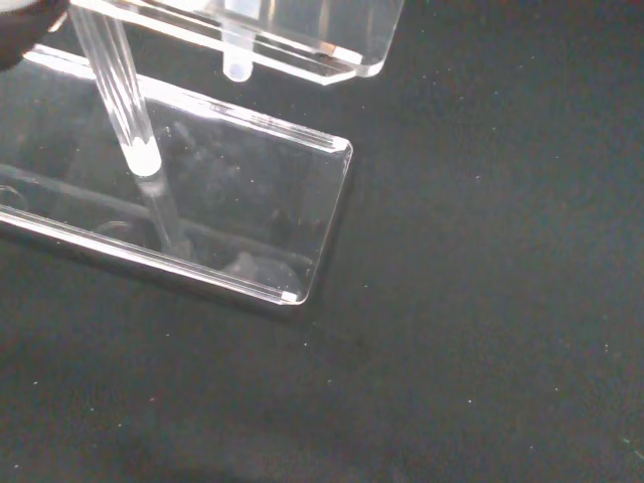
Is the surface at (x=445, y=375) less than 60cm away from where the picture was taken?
yes
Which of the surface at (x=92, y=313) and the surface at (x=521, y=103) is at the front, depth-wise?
In the depth comparison of the surface at (x=92, y=313) and the surface at (x=521, y=103), the closer one is the surface at (x=92, y=313).
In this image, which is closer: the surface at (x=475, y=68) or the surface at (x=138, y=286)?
Between the surface at (x=475, y=68) and the surface at (x=138, y=286), the lens is nearest to the surface at (x=138, y=286).
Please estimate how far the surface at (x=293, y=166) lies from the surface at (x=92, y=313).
In the real scene, the surface at (x=293, y=166) and the surface at (x=92, y=313) are separated by 12.4cm, point to point.
